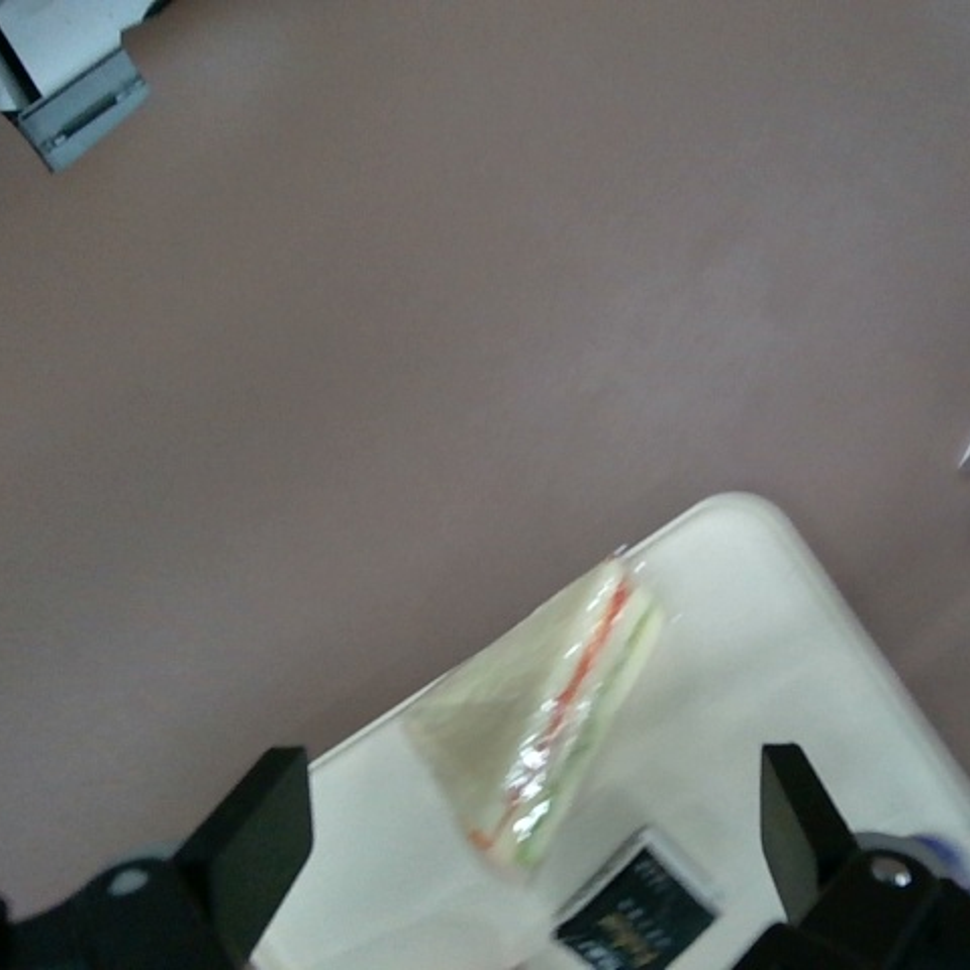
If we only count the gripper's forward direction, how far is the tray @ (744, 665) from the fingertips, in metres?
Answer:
0.253
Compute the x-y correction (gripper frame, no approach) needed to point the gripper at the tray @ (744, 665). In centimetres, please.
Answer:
9.0 to the right, 7.5 down
